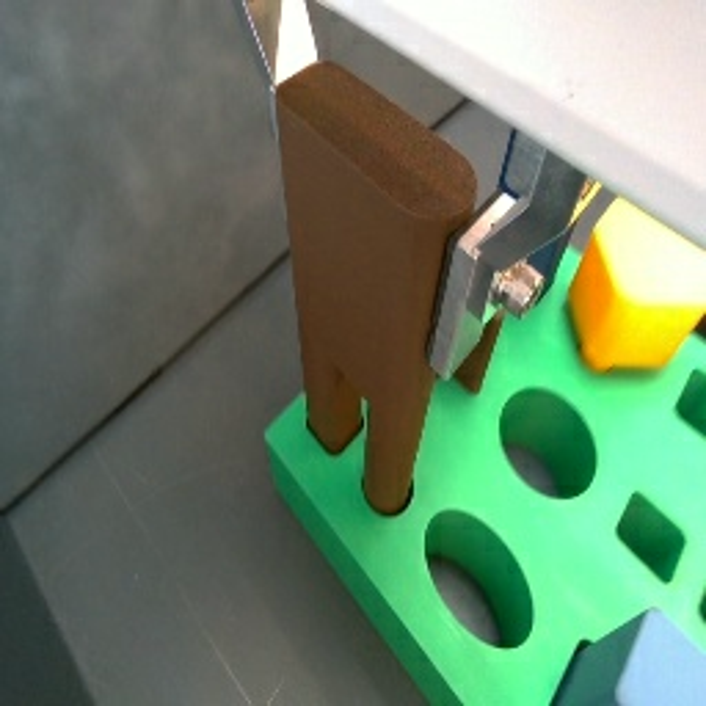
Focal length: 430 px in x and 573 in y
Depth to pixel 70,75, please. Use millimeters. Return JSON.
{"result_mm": 282}

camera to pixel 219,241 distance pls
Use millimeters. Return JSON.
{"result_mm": 338}

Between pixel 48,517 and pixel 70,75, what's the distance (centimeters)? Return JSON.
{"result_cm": 21.5}

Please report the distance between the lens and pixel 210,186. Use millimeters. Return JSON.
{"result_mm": 334}

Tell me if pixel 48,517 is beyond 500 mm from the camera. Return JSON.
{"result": false}

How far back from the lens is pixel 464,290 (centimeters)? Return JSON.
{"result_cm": 11.7}

